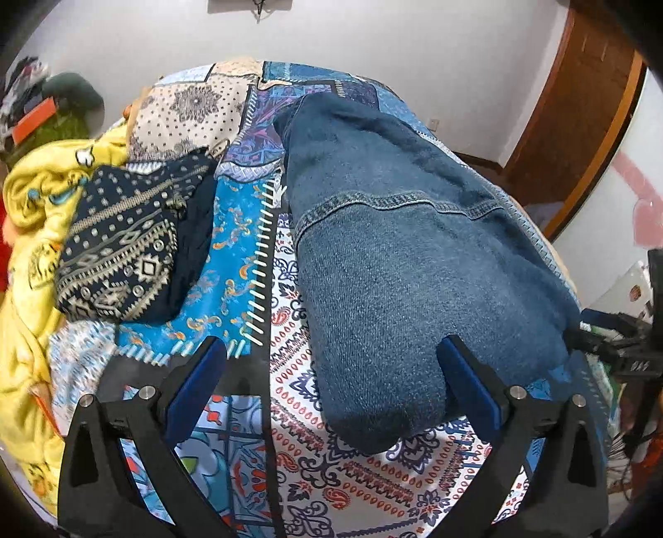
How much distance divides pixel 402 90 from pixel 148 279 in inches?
63.81

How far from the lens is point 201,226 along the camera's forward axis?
0.807 ft

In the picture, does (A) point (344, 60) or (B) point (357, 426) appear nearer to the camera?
(B) point (357, 426)

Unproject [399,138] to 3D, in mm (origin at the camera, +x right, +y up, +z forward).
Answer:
(64, 122, 214)

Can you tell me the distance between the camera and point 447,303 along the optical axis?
119 mm

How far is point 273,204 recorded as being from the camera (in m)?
0.243

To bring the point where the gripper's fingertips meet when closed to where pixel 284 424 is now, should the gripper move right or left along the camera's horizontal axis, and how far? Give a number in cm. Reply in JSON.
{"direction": "left", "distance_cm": 2.9}

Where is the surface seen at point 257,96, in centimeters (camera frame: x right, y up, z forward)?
(-16.0, 36.7, 43.9)

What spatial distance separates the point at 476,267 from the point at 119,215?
363 millimetres

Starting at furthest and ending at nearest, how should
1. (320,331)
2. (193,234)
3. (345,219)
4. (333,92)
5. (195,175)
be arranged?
(333,92) > (195,175) > (193,234) > (345,219) > (320,331)

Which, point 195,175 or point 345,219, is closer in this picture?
point 345,219

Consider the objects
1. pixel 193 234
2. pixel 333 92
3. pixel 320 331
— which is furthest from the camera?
pixel 333 92

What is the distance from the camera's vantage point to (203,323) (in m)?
0.180

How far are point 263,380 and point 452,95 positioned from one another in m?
1.869

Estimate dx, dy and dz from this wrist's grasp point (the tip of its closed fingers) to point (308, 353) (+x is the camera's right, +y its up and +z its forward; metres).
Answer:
(-0.016, -0.025, 0.037)

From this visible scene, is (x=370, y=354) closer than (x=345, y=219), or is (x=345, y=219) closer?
(x=370, y=354)

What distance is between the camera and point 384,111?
0.542m

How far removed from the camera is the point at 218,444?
11.8 centimetres

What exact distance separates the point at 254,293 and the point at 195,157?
29.4cm

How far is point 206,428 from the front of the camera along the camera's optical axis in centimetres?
12.6

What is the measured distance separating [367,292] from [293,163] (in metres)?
0.134

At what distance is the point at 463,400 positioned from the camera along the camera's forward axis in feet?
0.251

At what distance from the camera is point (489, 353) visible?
108 mm

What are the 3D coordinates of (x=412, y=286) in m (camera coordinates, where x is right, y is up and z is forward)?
(0.041, -0.010, 0.124)

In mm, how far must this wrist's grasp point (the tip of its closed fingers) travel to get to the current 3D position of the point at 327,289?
23

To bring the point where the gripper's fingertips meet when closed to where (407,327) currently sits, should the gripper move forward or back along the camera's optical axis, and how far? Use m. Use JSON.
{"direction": "back", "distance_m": 0.020}

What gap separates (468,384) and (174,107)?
564 mm
